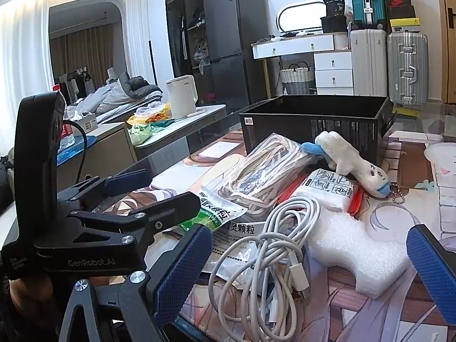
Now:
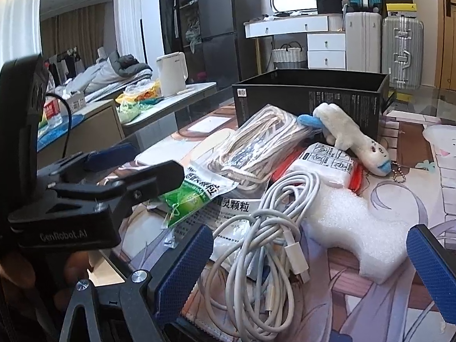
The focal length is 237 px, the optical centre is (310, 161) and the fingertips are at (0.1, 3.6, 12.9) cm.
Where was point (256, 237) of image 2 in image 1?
[265, 259]
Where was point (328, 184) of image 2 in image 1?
[329, 208]
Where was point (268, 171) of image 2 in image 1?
[274, 196]
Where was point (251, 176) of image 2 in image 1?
[258, 201]
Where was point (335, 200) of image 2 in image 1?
[334, 223]
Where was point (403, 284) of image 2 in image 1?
[397, 298]
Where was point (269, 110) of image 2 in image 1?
[274, 139]
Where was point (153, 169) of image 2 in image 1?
[171, 201]
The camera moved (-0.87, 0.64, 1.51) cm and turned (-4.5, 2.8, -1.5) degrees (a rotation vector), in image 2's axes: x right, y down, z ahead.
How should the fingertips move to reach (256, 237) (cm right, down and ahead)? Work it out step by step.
Same point in image 1: (265, 259)
Lens distortion: small
Corrected for the turn = (265, 259) rotated by (4.5, -2.8, 1.5) degrees = (252, 237)
Disparity in x = 252 - 256 = -4 px, too small to triangulate
Depth by eye ~ 12.1 cm
Right of the camera ~ -2.9 cm
Down from the camera ~ 4.1 cm
From the fingertips = (right, down, depth) - fingertips = (-2.9, 4.1, 12.1) - (0.1, 3.6, 12.9) = (-3.0, 0.5, -0.8) cm
Would the fingertips close on that exact spot? maybe
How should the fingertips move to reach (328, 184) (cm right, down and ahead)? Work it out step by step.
Same point in image 1: (329, 208)
Lens distortion: small
Corrected for the turn = (329, 208) rotated by (4.5, -2.8, 1.5) degrees = (316, 189)
Disparity in x = 316 - 328 = -12 px
Pixels from centre = 316 - 310 = 6 px
Depth = (focal length * move right - pixels from centre * move ahead) / disparity = (237 * (-0.87) - 6 * 1.51) / (-12) = (-206.19 - 9.06) / (-12) = -215.25 / (-12) = 17.9 cm
Right of the camera = (x - centre x) * depth / focal length = (328 - 310) * 17.9 / 237 = 1.4 cm
Down from the camera = (y - centre y) * depth / focal length = (184 - 161) * 17.9 / 237 = 1.7 cm
From the fingertips = (right, down, depth) - fingertips = (1.4, 1.7, 17.9) - (0.1, 3.6, 12.9) = (1.3, -1.9, 5.0) cm
Would the fingertips close on that exact spot? no
